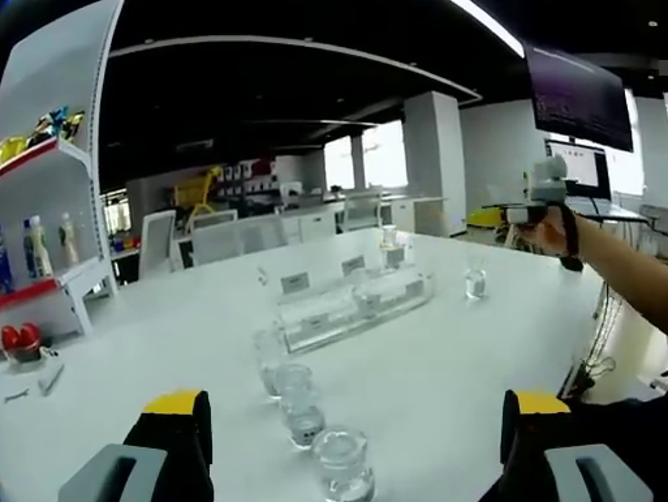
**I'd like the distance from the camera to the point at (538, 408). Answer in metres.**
0.068

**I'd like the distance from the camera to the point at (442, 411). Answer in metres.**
0.263

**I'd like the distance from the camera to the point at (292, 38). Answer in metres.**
2.309

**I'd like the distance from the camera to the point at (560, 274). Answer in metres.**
0.577

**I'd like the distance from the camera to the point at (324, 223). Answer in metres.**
2.854

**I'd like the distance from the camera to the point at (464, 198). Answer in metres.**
4.516

